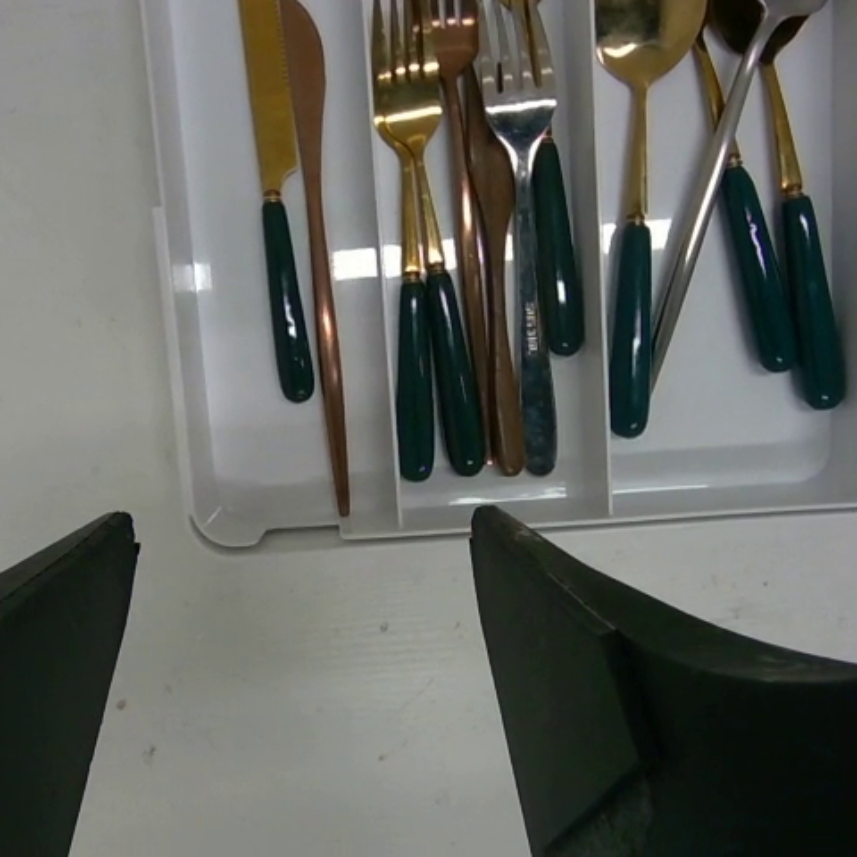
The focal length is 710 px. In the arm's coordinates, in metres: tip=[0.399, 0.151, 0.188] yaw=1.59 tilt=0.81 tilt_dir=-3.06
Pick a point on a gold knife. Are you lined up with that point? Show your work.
Gold knife: at (274, 120)
Spot straight below the gripper: (341, 455)
Offset right in the image ~ -0.025 m
Offset up in the image ~ 0.136 m
Image right, in the arm's axes = (cos(yaw), sin(yaw)) = (cos(1.59), sin(1.59)) = (-0.019, 1.000)
Image up, in the arm's axes = (-sin(yaw), cos(yaw)) = (-1.000, -0.019)
Move = offset right * image right + offset up * image up = -0.025 * (-0.019, 1.000) + 0.136 * (-1.000, -0.019) = (-0.136, -0.028) m
New position = tip + move = (0.399, 0.151) + (-0.136, -0.028) = (0.263, 0.123) m
Distance to move = sqrt((-0.136)**2 + (-0.028)**2) = 0.139 m
Lined up (within 0.02 m)? 0.139 >= 0.02, so no
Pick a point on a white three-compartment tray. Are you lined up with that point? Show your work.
White three-compartment tray: at (734, 445)
Spot straight below the gripper: (341, 455)
Offset right in the image ~ 0.163 m
Offset up in the image ~ 0.002 m
Image right, in the arm's axes = (cos(yaw), sin(yaw)) = (cos(1.59), sin(1.59)) = (-0.019, 1.000)
Image up, in the arm's axes = (-sin(yaw), cos(yaw)) = (-1.000, -0.019)
Move = offset right * image right + offset up * image up = 0.163 * (-0.019, 1.000) + 0.002 * (-1.000, -0.019) = (-0.005, 0.163) m
New position = tip + move = (0.399, 0.151) + (-0.005, 0.163) = (0.394, 0.314) m
Distance to move = sqrt((-0.005)**2 + 0.163**2) = 0.163 m
Lined up (within 0.02 m)? 0.163 >= 0.02, so no
